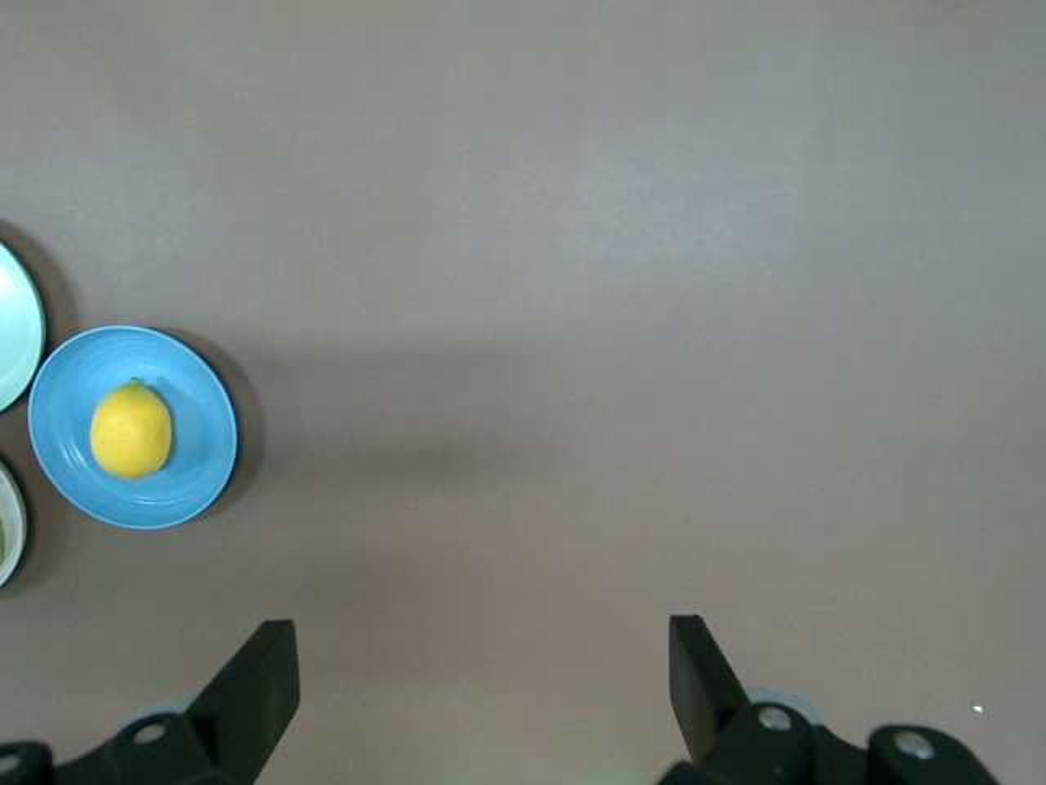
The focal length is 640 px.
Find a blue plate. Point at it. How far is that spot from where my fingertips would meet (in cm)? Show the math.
Where the fingertips would meet: pixel (485, 625), depth ≈ 16.4 cm
Blue plate: pixel (103, 358), depth ≈ 59.1 cm
Ahead = object depth − fingertip depth = 59.1 − 16.4 = 42.7 cm
Right of the fingertips ≈ -38.8 cm
Down from the fingertips ≈ -9.4 cm
Distance = √(ahead² + right² + down²) = √(42.7² + (-38.8)² + (-9.4)²) = 58.5 cm
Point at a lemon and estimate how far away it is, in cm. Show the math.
Location: (133, 417)
Opposite edges: (100, 402), (163, 465)
Apparent size = √((163 − 100)² + (465 − 402)²) = 89 px
True size ≈ 7.6 cm
Distance from the camera = focal length × true size ÷ apparent size = 640 × 7.6 ÷ 89 = 54.7 cm
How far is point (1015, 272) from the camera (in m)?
0.568
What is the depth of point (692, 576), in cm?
63.3
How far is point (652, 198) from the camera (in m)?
0.565
